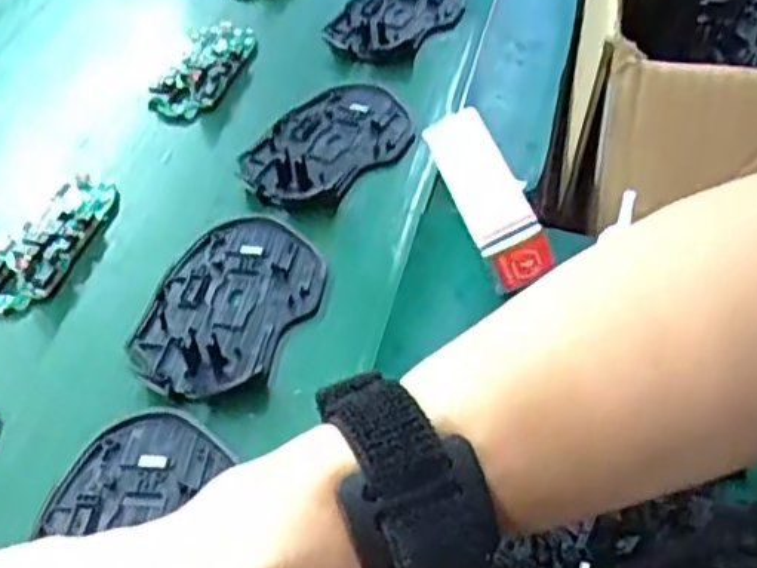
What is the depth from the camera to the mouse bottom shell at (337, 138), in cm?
49.5
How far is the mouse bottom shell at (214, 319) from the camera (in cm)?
40.8
